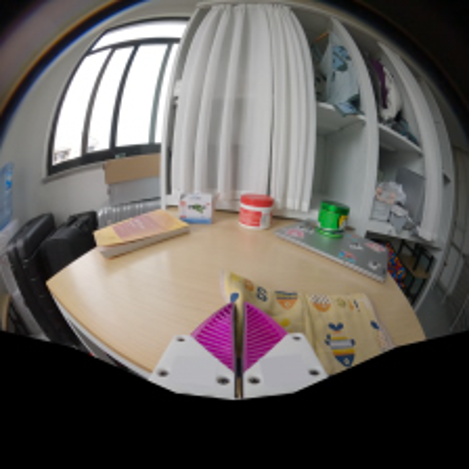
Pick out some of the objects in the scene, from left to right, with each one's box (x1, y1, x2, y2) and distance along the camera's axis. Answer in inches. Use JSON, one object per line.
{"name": "thick paperback book", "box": [94, 209, 188, 258], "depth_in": 17.4}
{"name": "cardboard box", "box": [103, 153, 161, 184], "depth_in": 31.6}
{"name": "small white box", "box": [178, 193, 214, 224], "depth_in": 20.9}
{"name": "white jar with red lid", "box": [239, 193, 274, 230], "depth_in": 19.7}
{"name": "gray laptop", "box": [274, 222, 387, 283], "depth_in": 14.8}
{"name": "green container", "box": [316, 201, 350, 239], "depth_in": 17.2}
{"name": "small white box", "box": [371, 199, 392, 222], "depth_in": 22.0}

